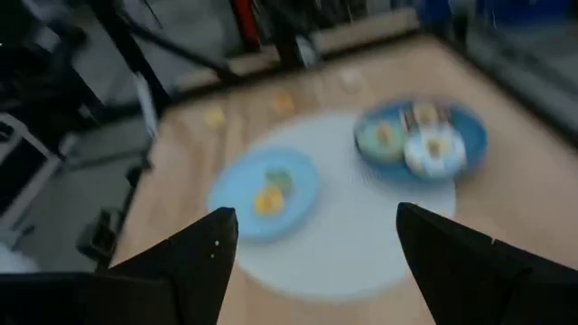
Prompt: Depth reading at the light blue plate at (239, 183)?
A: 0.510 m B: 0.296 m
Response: A

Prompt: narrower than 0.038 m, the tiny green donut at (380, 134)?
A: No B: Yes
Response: A

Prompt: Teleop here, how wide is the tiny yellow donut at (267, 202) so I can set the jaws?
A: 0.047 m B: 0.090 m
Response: A

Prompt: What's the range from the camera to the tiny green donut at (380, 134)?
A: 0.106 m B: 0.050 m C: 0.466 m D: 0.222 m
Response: C

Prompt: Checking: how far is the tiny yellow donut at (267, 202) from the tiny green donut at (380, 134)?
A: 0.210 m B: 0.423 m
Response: A

